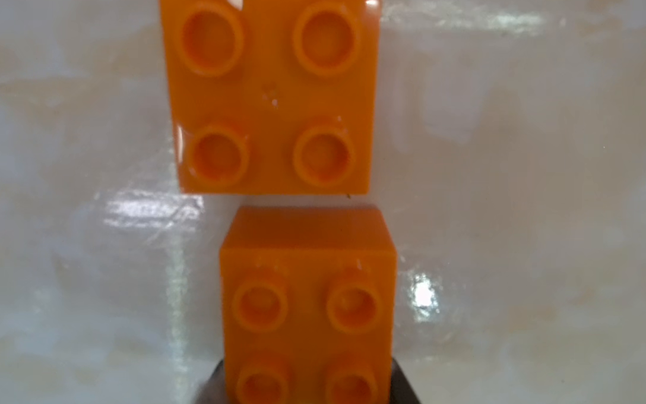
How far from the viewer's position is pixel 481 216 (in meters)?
0.094

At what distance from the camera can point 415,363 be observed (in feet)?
0.364

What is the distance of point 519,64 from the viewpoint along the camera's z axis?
0.265ft

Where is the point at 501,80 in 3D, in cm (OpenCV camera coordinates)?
(3.6, -2.3, 8.2)

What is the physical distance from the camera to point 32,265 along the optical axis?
9.2cm

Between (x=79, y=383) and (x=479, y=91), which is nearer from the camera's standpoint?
(x=479, y=91)

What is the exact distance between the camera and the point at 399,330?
4.18 inches

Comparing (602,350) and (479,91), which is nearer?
(479,91)

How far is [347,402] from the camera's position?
0.077 m

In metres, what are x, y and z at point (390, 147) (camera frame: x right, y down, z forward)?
(0.014, -0.011, 0.086)

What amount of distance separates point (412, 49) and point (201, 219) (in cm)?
5.6

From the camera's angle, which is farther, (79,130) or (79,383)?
(79,383)

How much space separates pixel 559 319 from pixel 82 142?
12.0cm

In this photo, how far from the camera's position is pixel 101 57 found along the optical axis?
0.244 ft

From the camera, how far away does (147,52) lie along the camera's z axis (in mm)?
74

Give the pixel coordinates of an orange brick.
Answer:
(310,306)
